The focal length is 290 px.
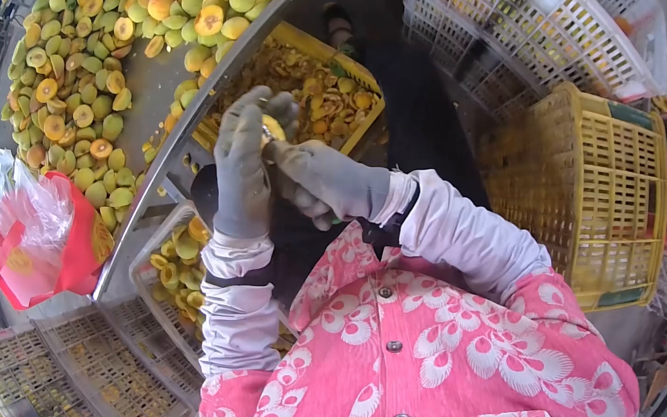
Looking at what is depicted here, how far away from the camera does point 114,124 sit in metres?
0.473

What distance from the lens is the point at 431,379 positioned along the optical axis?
19.0cm

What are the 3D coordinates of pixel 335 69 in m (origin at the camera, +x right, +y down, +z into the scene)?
(0.009, -0.304, 0.579)

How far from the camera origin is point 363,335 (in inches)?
11.18

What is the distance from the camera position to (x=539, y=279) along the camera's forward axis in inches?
8.90

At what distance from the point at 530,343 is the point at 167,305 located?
2.751 feet

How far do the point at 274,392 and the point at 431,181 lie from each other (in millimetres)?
265

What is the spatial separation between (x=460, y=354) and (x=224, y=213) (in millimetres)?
261

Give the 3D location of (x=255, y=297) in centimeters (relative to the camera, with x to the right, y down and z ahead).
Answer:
(-8.8, 10.3, 31.1)

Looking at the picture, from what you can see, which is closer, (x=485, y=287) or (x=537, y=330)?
(x=537, y=330)

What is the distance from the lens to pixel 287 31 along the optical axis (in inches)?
23.65

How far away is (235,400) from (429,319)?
8.38 inches

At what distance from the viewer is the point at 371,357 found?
0.248 meters

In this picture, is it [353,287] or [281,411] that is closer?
[281,411]

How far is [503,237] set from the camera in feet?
0.881

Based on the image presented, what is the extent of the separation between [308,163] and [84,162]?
1.868 ft

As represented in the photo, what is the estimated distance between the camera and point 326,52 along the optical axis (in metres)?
0.552

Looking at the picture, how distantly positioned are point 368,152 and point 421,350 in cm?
64.8

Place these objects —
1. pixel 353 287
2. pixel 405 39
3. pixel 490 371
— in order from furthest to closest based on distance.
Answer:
pixel 405 39, pixel 353 287, pixel 490 371

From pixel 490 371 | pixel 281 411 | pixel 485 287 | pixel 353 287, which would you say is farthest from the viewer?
pixel 353 287

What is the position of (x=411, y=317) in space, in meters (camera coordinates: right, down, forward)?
(0.080, 0.110, 0.270)

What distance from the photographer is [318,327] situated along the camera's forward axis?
0.330 m

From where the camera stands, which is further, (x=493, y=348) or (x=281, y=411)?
(x=281, y=411)
